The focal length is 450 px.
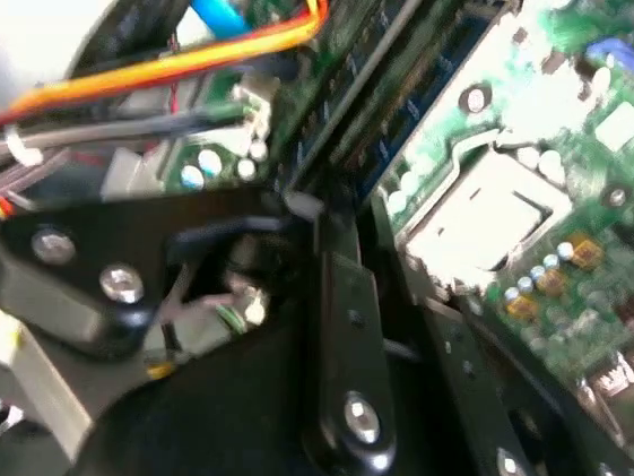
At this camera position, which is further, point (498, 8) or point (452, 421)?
point (498, 8)

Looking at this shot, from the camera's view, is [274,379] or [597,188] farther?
[597,188]

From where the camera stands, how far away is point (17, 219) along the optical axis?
0.239 feet

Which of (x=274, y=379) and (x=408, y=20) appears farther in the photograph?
(x=408, y=20)

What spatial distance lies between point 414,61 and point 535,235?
0.089m

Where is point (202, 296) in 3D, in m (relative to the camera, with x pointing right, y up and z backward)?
(-0.028, -0.014, -0.109)

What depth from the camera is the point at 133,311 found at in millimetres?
69

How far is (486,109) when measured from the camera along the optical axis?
155 millimetres

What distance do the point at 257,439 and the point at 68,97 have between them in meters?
0.088

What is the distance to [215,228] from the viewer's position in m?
0.097

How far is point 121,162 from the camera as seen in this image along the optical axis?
0.174 metres

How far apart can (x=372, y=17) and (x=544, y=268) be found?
127 millimetres

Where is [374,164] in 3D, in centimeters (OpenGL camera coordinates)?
(2.0, 2.5, -15.3)

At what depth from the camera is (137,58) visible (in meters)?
0.098

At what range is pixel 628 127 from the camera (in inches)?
6.26

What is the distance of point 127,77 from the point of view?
98mm

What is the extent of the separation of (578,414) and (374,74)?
110 mm

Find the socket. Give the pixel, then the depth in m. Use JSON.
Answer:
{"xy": [479, 216], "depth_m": 0.176}
